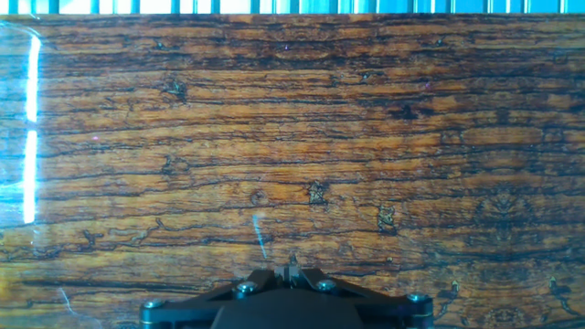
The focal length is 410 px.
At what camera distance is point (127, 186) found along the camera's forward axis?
0.42 meters

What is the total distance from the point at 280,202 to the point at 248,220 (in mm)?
38

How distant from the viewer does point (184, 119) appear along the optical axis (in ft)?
1.37

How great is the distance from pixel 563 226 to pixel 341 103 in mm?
269

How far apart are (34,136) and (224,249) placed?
0.22m

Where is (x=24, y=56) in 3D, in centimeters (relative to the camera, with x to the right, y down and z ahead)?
(-26.9, -10.4, 41.1)

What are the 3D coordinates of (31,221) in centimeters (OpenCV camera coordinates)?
(-26.3, 6.1, 41.4)

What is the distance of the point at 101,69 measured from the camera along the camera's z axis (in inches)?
16.31

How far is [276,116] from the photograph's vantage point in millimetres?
423

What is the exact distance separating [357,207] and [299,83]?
5.58 inches

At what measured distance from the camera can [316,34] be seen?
423mm

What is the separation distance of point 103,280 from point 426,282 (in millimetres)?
330

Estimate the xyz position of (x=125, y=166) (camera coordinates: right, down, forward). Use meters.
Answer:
(-0.171, 0.006, 0.417)

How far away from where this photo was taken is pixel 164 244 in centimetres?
42.0

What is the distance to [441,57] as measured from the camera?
429mm

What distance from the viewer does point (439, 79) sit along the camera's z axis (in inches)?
16.91

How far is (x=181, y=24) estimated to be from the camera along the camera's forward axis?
0.42 m

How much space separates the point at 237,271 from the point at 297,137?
0.496 ft
